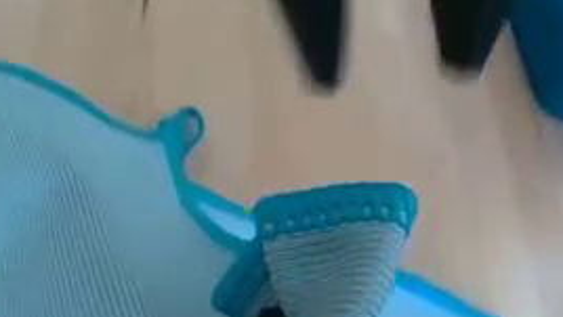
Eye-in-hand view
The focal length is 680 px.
Q: Say how much deeper point (347, 108) sits than point (47, 64). No need to be exact.
A: ~0.10 m.
Q: Am I right that point (561, 229) is closer to the camera than point (190, 72), or not? True or false?
A: False.
Q: From the camera's point of view, is point (93, 3) more than 0.51 m away? True or false?
A: False.
Q: point (167, 7) or point (91, 162) nearer to camera
A: Point (91, 162).
